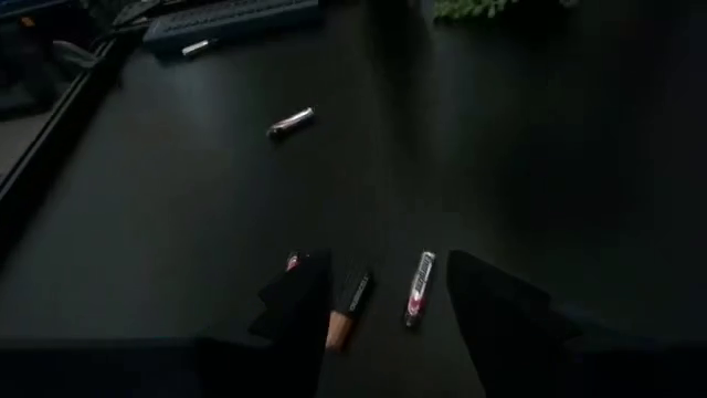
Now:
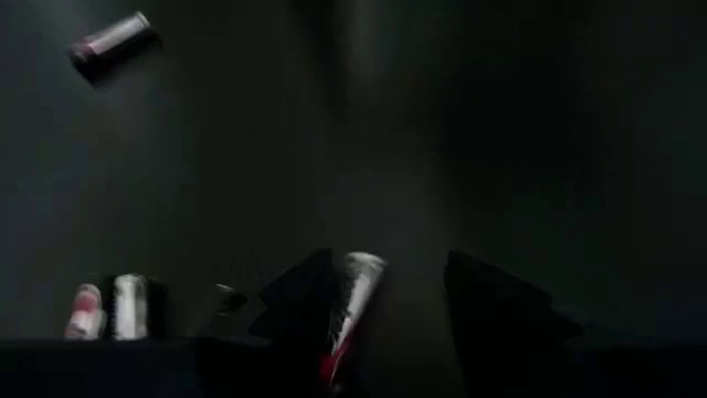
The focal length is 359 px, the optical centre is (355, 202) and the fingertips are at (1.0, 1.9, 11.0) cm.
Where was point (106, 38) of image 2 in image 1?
[290, 121]
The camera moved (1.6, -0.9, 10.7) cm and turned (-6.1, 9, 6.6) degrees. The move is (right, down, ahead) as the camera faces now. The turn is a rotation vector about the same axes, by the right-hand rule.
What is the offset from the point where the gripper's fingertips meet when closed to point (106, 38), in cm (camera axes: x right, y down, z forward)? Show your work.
Same point in image 1: (290, 121)
Lens distortion: small
Corrected for the turn = (290, 121) rotated by (6.1, -9, -6.6) degrees = (215, 87)
Shift in x = 215 − 106 = 109 px
Pixels from centre = 215 − 355 = -140 px
Depth = (focal length × move right − pixels from centre × move ahead) / shift = (359 × 1.6 − (-140) × 10.7) / 109 = (574.4 − (-1498)) / 109 = 2072.4 / 109 = 19.0 cm
Right of the camera ≈ -13.4 cm
Down from the camera ≈ -8.8 cm
Offset = (right, down, depth) − fingertips = (-13.4, -8.8, 19.0) − (1.0, 1.9, 11.0) = (-14.4, -10.7, 8.0) cm
Between the fingers? no
